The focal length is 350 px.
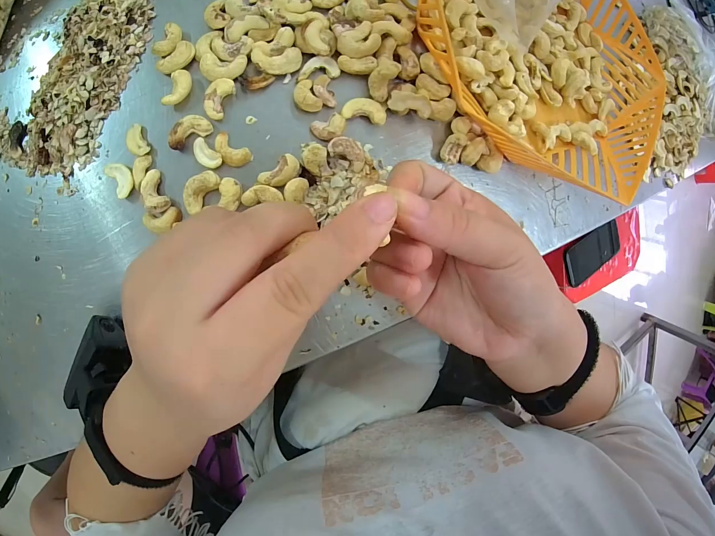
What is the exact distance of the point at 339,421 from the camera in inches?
10.16

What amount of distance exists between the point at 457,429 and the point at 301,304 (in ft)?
0.530

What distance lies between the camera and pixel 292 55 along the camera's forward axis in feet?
0.589

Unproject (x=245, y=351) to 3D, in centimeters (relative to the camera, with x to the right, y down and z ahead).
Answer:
(-3.2, 2.3, 9.4)

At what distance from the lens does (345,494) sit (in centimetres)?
15.9

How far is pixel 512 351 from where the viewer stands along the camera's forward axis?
0.156 m

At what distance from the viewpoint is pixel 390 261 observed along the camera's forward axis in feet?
0.437

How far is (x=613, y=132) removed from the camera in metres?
0.238

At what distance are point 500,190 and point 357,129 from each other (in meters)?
0.114

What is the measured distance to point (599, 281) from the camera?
57.6 centimetres

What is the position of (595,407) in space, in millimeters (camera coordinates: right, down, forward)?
(174, 98, 194)

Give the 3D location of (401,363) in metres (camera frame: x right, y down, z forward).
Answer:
(0.039, 0.083, 0.293)

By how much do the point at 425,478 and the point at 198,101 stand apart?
0.857ft

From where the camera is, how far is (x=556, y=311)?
147 millimetres

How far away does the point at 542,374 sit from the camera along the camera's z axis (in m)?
0.172
